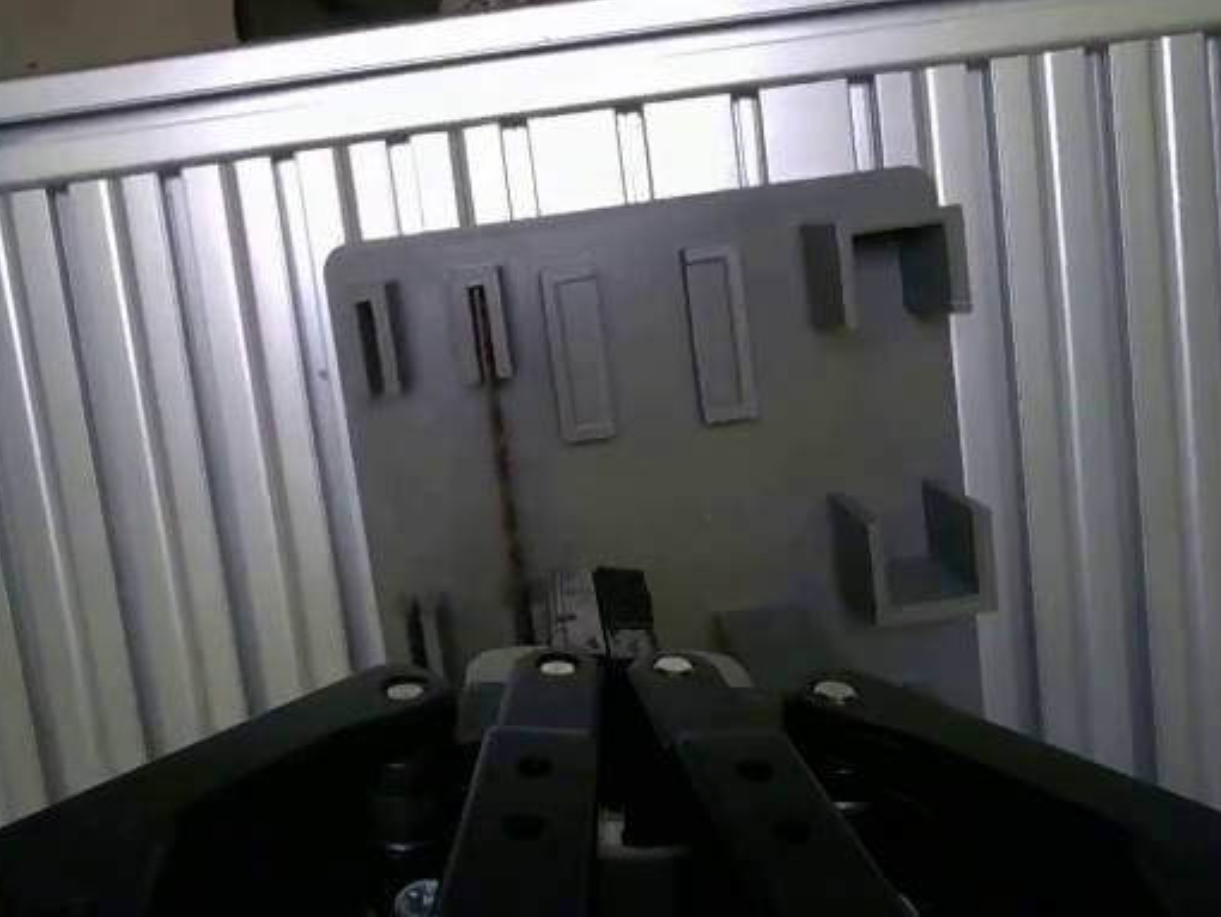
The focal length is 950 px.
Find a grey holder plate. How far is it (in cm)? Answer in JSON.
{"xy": [724, 365], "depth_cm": 31.4}
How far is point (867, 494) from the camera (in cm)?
32.4
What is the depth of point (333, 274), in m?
0.320
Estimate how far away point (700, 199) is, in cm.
31.5
